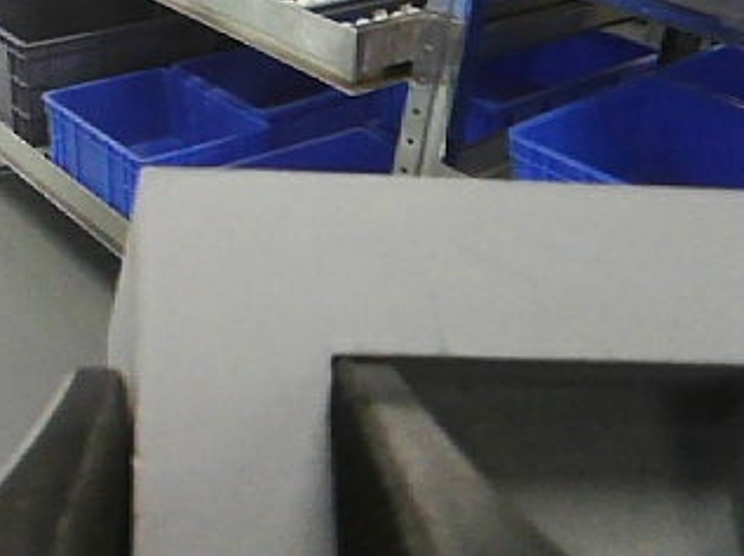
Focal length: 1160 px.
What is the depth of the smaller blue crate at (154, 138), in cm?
247.0
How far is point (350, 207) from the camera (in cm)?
12.8
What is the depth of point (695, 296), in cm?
13.2
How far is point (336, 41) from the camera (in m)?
1.729
